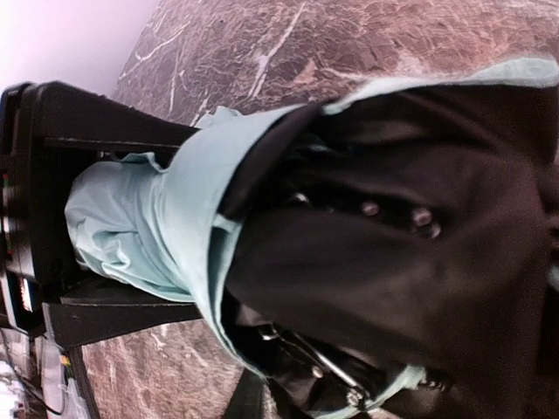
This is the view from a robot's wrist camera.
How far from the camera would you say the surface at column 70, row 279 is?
About 97 mm.

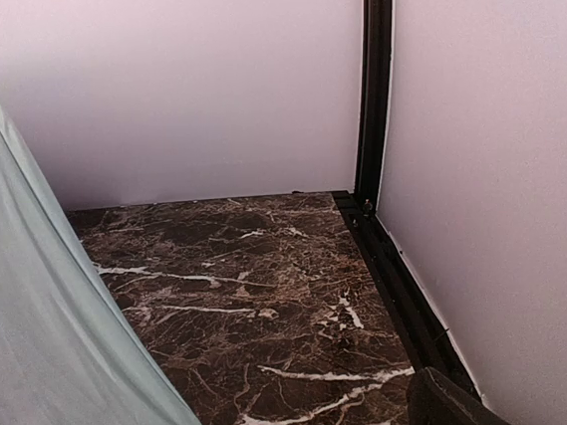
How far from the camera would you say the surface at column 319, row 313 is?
About 286 mm.

